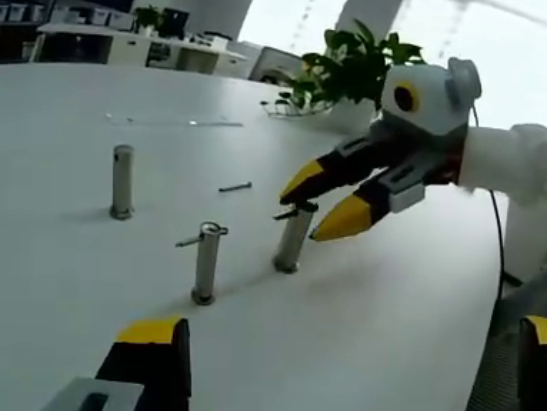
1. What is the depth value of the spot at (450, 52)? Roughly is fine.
about 7 ft
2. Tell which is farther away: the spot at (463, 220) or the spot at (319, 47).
the spot at (319, 47)
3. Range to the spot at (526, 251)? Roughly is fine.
about 6 ft
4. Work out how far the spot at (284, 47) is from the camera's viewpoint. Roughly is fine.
about 11 ft
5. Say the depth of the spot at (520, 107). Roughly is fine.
about 5 ft
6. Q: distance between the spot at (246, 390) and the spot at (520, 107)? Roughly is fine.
about 8 ft
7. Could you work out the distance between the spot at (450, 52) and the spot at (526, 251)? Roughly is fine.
about 6 ft
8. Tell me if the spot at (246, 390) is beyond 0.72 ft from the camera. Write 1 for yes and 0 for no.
0
